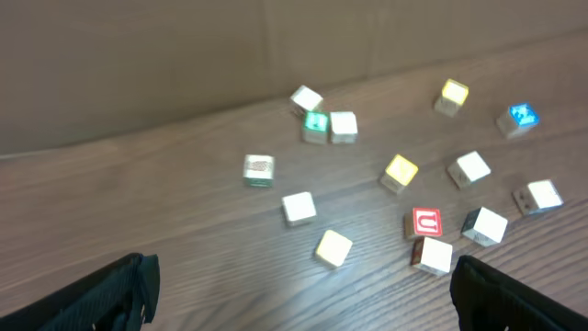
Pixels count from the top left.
Is the plain pale cube at x=333, y=247 on the left or right of the gripper as seen in the photo?
right
What is the projected distance from the fingertips to the yellow-faced cube at x=401, y=169 along the approach direction? Use millimetres. Number only.
250
How far are the gripper fingertips from the acorn-marked cube at x=484, y=224? Use millimetres. Number only.
318
which way to nudge the arm for the yellow-faced cube at x=401, y=169, left or right
right
In gripper-forward terms, how far away is the blue-marked cube at x=517, y=120 from the tips? Use millimetres. Number only.
305
Which side of the fingers is the blue-marked cube at x=517, y=120 on, and how far over? Use millimetres. Number only. Count right as positive.
292
